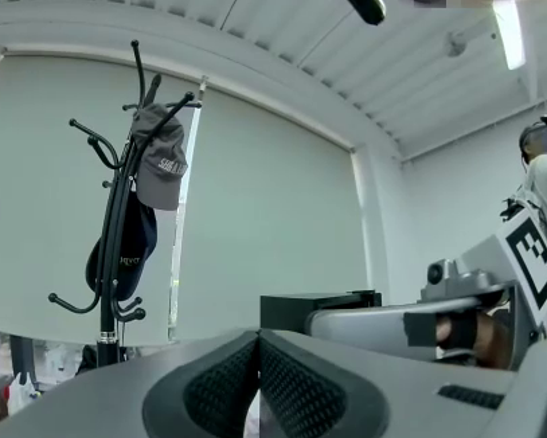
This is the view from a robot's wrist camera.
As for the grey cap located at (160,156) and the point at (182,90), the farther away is the point at (182,90).
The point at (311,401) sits 0.06 meters from the camera.
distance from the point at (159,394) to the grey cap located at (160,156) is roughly 0.50 meters
